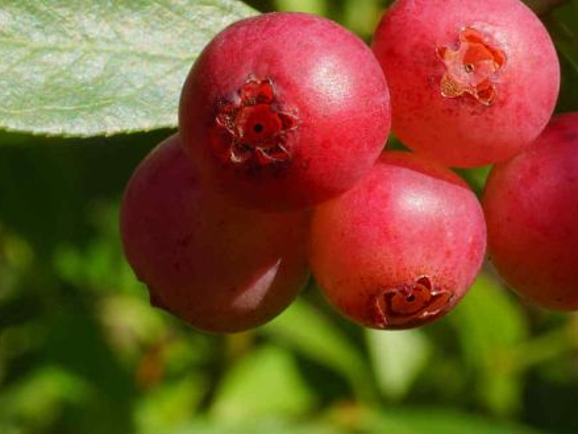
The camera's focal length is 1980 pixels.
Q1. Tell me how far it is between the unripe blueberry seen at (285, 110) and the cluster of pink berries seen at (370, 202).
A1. 1 centimetre

